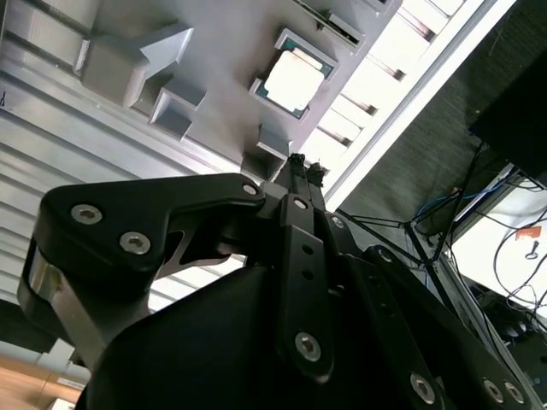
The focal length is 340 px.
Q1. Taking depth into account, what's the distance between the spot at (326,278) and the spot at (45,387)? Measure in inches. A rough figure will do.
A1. Roughly 40 in.

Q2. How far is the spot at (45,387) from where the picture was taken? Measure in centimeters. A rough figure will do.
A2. Roughly 82 cm.

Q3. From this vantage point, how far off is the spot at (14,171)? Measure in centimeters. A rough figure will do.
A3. Roughly 38 cm.

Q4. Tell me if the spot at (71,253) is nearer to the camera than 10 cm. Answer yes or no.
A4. Yes.

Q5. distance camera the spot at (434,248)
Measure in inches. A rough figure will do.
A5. Roughly 57 in.

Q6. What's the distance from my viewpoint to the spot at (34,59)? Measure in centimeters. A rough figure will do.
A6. Roughly 31 cm.

